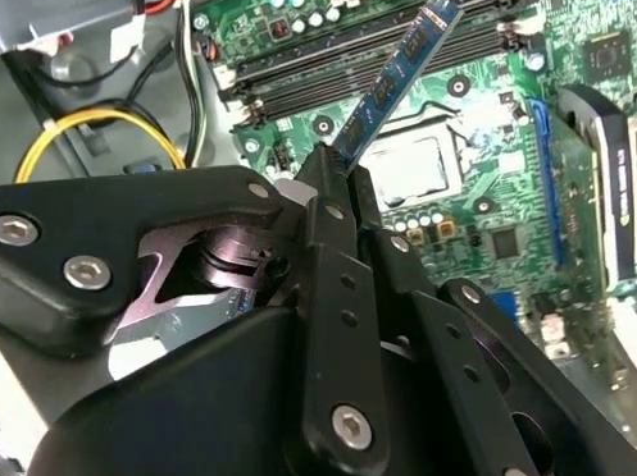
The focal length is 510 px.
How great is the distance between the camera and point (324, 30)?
25.2 cm

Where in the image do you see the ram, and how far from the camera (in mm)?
(392, 78), 159 mm

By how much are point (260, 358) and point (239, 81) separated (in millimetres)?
208

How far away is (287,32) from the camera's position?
0.824 ft

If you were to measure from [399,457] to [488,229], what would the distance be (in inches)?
10.15

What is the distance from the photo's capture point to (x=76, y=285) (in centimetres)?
7.0

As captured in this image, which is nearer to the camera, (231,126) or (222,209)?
(222,209)

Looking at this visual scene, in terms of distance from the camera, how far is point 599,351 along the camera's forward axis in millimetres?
280

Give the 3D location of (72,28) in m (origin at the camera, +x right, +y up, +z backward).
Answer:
(-0.077, 0.066, -0.152)

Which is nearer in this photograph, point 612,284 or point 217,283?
point 217,283

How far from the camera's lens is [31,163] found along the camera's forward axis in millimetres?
229

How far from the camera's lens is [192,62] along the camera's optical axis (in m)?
0.26

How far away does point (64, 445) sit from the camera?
5.5cm

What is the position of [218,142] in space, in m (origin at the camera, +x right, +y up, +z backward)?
(-0.061, 0.058, -0.306)

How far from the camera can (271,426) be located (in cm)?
7.0

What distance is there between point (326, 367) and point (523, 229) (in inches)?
10.57

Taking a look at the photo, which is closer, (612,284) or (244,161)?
(612,284)

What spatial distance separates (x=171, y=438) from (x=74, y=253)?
1.25 inches
